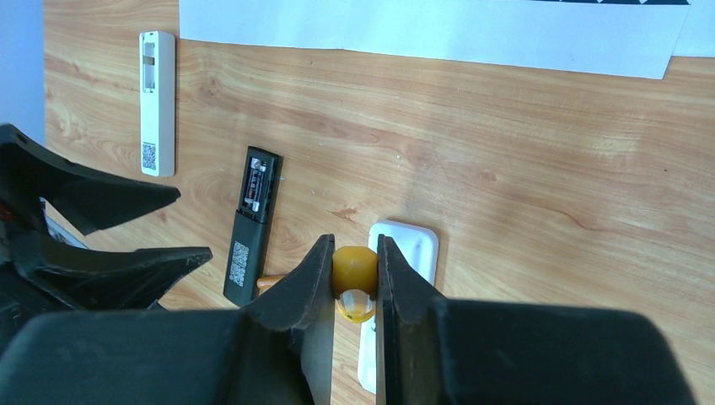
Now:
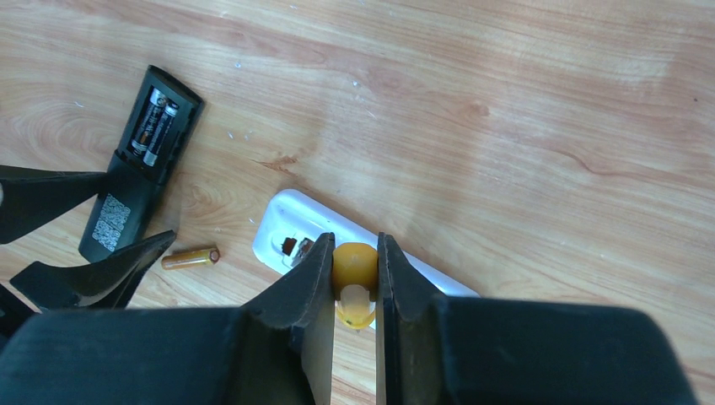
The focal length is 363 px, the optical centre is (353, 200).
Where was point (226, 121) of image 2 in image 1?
[310, 182]
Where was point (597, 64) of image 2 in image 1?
[578, 142]
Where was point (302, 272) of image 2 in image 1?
on the gripper
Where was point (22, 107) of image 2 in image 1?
[189, 170]
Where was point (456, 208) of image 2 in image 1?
[474, 253]
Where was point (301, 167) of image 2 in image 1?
[359, 216]
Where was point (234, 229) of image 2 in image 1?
hidden
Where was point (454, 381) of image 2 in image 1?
on the gripper
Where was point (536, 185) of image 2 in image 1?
[538, 237]
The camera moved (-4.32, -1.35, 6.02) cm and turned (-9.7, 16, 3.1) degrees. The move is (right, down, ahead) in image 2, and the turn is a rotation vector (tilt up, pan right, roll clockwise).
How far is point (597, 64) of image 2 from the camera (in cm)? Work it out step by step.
Same point in image 1: (578, 142)
Lens distortion: small
With the camera's turn undone = (578, 142) rotated by (9.7, -16, -3.1) degrees = (457, 79)
Parallax in x = 457 − 597 = -140 px
Pixels from centre = 457 − 353 = 104 px
Depth = (focal length × move right − pixels from centre × move ahead) ÷ parallax = (363 × (-4.32) − 104 × 6.02) ÷ (-140) = (-1568.16 − 626.08) ÷ (-140) = -2194.24 ÷ (-140) = 15.7 cm
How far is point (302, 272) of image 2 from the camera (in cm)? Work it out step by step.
Same point in image 1: it moves with the camera, so can't triangulate
Estimated depth ≈ 10.1 cm
